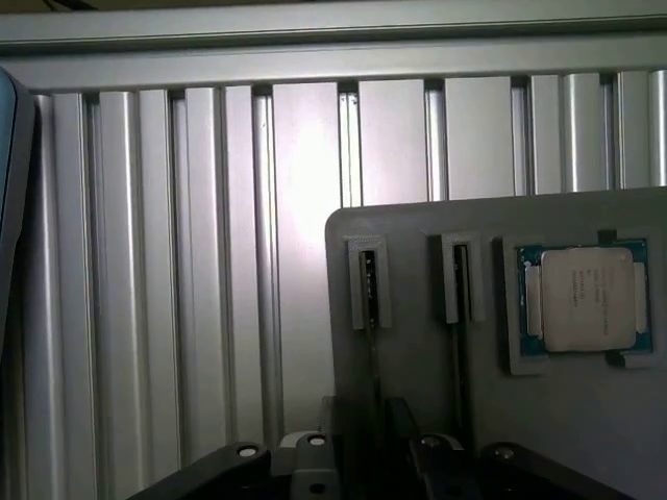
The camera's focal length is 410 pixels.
Tell me the width of the square processor @ (585, 302) in the real world. Measure in inches. Tell me briefly.
I'd say 2.1 inches.
